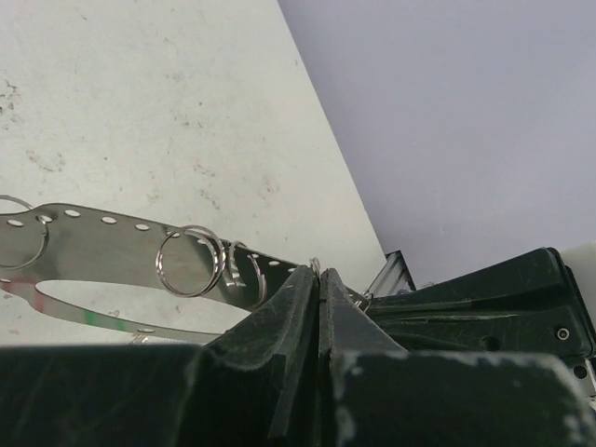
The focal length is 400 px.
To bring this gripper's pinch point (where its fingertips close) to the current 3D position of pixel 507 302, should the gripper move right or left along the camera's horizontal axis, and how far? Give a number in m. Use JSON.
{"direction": "right", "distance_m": 0.102}

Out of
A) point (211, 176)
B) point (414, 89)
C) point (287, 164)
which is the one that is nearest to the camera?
point (211, 176)

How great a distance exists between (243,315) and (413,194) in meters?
0.453

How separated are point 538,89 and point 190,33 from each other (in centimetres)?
52.2

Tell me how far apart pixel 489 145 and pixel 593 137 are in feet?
0.505

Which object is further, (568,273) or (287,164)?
(287,164)

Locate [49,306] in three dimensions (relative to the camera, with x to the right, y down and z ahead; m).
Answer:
(-0.162, 0.055, 0.277)

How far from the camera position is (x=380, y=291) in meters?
0.695

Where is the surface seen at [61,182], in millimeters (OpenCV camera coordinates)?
(-176, -31, 317)

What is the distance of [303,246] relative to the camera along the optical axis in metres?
0.550

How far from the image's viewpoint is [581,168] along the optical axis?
0.609m

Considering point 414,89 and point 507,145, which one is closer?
point 507,145

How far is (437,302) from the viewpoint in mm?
207

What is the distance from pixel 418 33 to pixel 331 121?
218mm

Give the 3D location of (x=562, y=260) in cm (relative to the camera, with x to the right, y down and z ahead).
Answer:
(14.6, 2.0, 21.0)

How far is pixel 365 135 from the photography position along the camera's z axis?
2.495ft

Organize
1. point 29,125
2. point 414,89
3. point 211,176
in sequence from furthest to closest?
point 414,89 > point 211,176 > point 29,125

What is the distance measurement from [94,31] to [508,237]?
673mm

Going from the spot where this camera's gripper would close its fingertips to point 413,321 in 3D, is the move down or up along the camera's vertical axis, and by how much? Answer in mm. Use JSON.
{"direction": "down", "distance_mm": 33}

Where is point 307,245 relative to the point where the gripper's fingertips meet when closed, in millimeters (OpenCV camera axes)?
(7, 12, 413)

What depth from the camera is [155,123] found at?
40.7 centimetres

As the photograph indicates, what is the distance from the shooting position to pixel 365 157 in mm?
773

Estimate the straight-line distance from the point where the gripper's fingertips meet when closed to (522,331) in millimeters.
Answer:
118

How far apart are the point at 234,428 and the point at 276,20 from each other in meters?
0.729

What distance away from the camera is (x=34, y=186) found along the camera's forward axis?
11.87 inches

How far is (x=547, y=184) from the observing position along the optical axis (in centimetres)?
64.0
